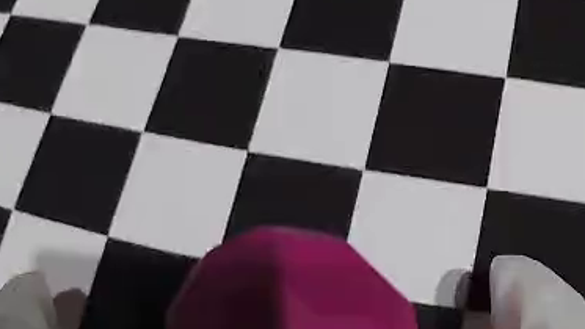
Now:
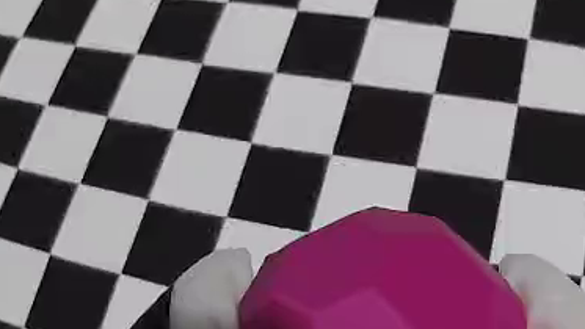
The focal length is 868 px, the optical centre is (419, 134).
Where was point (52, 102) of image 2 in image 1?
out of view
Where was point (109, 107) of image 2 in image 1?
[13, 4]
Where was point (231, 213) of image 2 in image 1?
[150, 127]
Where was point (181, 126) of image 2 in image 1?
[93, 20]
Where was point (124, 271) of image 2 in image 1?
[18, 207]
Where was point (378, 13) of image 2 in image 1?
out of view
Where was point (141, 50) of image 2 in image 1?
out of view
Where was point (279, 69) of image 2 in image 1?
out of view
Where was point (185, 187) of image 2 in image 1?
[95, 95]
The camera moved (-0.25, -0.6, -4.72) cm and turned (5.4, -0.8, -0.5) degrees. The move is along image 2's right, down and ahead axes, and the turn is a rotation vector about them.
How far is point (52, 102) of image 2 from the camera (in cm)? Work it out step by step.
Same point in image 1: out of view, so can't triangulate
Estimated depth: about 21.1 cm
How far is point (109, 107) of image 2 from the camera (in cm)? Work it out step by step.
Same point in image 1: (13, 4)
Lens distortion: too large to triangulate
Estimated depth: about 20.9 cm
